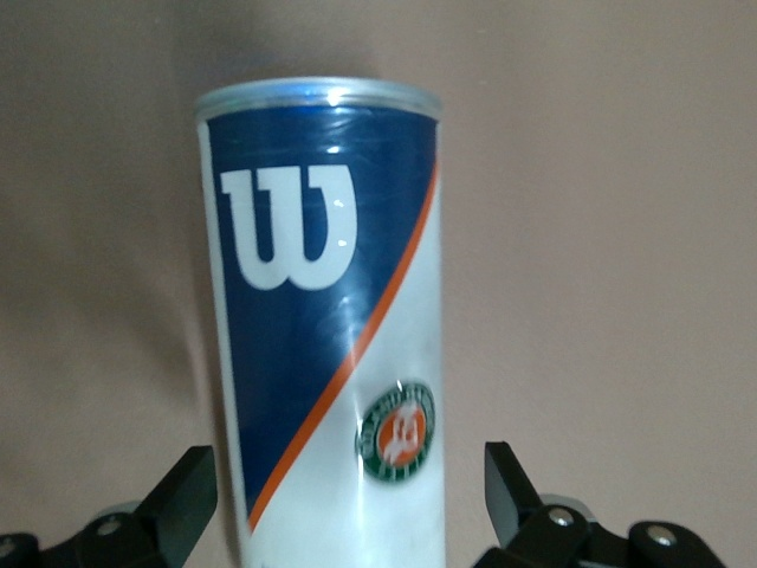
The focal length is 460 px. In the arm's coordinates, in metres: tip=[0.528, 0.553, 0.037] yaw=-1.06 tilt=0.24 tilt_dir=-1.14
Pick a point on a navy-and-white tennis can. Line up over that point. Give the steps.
Navy-and-white tennis can: pixel (322, 165)
Spot straight below the gripper: (351, 452)
Offset right in the image ≈ -0.012 m
Offset up in the image ≈ 0.095 m
Image right, in the arm's axes = (cos(yaw), sin(yaw)) = (cos(-1.06), sin(-1.06)) = (0.489, -0.872)
Image up, in the arm's axes = (-sin(yaw), cos(yaw)) = (0.872, 0.489)
Move = offset right × image right + offset up × image up = -0.012 × (0.489, -0.872) + 0.095 × (0.872, 0.489) = (0.077, 0.057) m
New position = tip + move = (0.528, 0.553) + (0.077, 0.057) = (0.605, 0.610) m
Length of the move = √(0.077² + 0.057²) = 0.096 m
Lined up already (within 0.02 m)? 0.096 ≥ 0.02, so no
